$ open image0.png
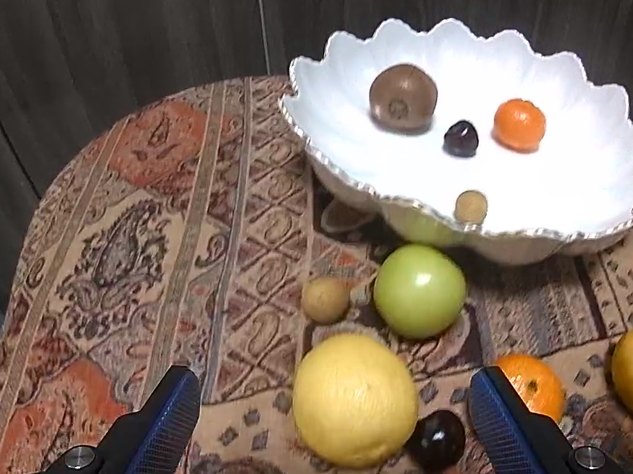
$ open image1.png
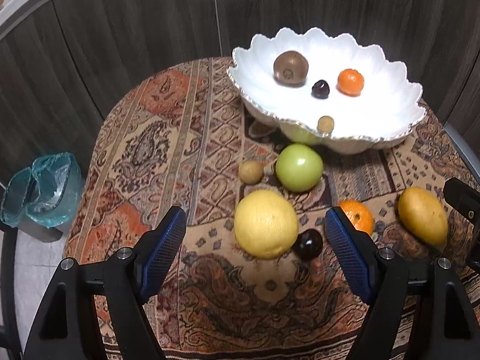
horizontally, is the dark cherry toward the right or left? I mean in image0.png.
right

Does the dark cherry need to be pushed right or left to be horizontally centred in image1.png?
left

